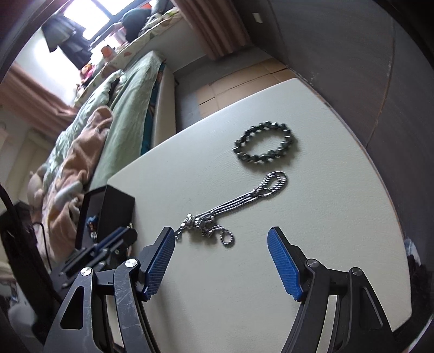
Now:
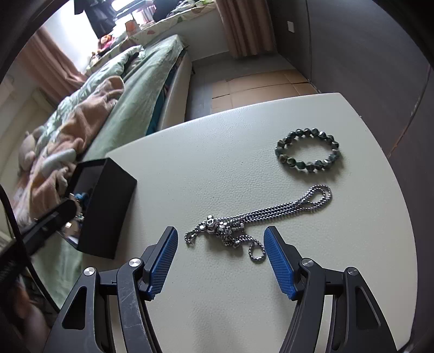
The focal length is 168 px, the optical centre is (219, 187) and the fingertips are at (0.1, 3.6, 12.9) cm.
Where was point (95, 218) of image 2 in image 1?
[105, 235]
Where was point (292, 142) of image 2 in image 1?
[248, 139]
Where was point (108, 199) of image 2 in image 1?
[113, 218]
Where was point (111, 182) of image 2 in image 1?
[113, 204]
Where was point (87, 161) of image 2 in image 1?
[93, 190]
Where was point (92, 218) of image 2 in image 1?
[103, 236]
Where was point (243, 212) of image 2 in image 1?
[213, 206]
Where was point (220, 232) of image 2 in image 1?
[196, 226]
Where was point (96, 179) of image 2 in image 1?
[100, 204]
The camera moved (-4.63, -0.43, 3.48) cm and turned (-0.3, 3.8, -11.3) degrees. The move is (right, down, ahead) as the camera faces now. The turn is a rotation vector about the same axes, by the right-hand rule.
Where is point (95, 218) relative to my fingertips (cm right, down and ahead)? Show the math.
Same point in image 1: (105, 235)
Lens distortion: too large to triangulate
Estimated depth ≈ 14.7 cm
Right of the camera ≈ -13.8 cm
Down from the camera ≈ 3.5 cm
Offset = (right, down, depth) − fingertips = (-13.8, 3.5, 14.7) − (0.1, 3.6, 12.9) = (-13.9, -0.1, 1.8) cm
Would closing now pinch that exact spot? no
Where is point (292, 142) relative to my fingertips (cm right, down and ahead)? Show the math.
Same point in image 1: (248, 139)
Lens distortion: too large to triangulate
Estimated depth ≈ 17.0 cm
Right of the camera ≈ 8.1 cm
Down from the camera ≈ -5.0 cm
Offset = (right, down, depth) − fingertips = (8.1, -5.0, 17.0) − (0.1, 3.6, 12.9) = (8.0, -8.6, 4.1) cm
Would closing now pinch that exact spot? no
